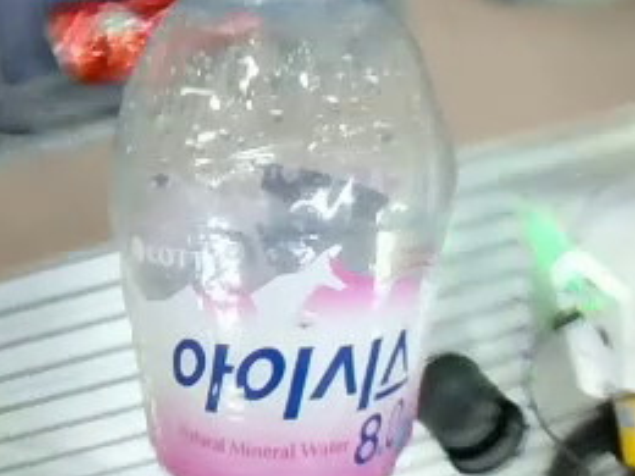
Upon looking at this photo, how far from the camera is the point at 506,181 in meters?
0.814

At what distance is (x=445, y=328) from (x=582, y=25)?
1.086 feet

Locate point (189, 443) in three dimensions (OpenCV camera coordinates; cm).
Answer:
(-1.6, 2.6, 11.0)

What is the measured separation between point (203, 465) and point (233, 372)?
1.5 cm

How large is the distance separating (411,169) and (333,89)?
0.044 feet

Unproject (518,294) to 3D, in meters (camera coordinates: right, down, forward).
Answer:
(0.197, 0.054, 0.848)

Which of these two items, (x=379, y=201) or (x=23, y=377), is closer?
(x=379, y=201)

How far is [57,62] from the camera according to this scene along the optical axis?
1.752 ft

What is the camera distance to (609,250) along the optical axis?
2.600ft

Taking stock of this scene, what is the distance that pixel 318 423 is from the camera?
10.7 centimetres

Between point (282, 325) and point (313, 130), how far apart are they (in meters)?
0.023

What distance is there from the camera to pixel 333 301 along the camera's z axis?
10.1cm

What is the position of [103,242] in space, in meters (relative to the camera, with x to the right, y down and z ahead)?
(-0.143, 0.003, 0.584)

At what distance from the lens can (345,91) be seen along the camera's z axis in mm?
101

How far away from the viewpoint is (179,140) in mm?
100

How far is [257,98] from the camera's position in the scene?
0.326 ft

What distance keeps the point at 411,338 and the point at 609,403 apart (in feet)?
2.865

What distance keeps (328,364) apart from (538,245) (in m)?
0.760

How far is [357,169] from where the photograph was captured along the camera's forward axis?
0.100 metres
